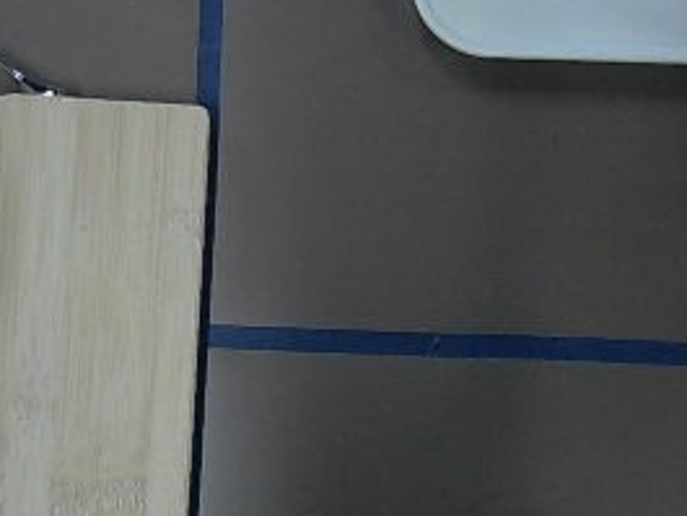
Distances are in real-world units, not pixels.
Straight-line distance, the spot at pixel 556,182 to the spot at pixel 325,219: 10.0 cm.
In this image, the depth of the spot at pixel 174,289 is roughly 49.3 cm.
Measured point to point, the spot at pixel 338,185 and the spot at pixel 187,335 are 8.9 cm apart.
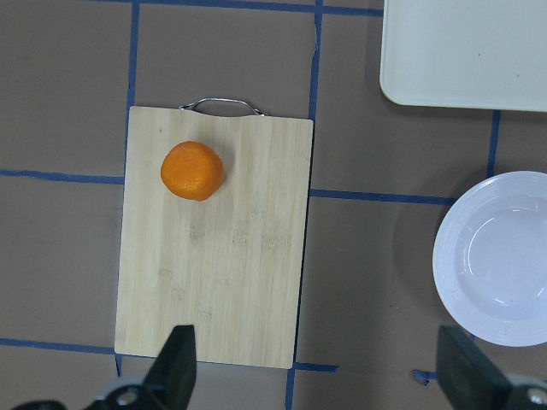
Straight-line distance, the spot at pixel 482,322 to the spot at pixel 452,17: 39.7 cm.
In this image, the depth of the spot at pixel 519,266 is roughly 52.9 cm.
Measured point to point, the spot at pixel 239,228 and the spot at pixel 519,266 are 37.7 cm apart.
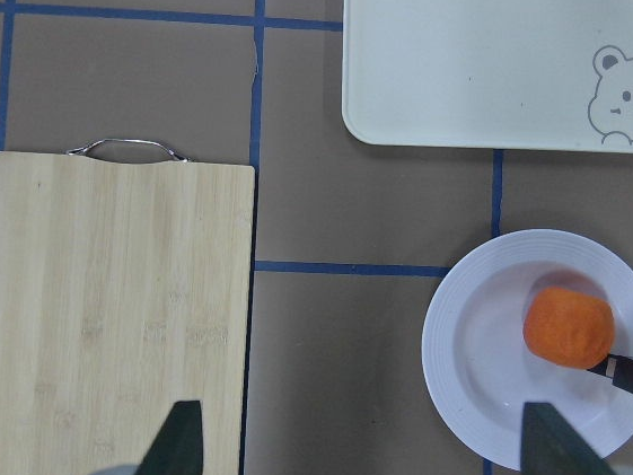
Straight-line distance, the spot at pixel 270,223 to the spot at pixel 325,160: 8.2 cm.
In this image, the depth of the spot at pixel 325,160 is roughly 51.4 cm.
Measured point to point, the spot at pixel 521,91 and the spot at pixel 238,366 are 38.8 cm apart.
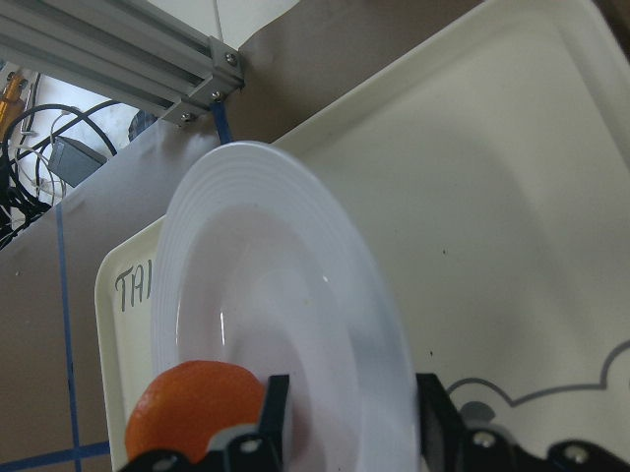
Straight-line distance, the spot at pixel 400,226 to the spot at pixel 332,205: 8.5 cm.
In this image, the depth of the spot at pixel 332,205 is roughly 15.7 cm.
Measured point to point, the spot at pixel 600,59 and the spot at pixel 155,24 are 22.9 cm apart.
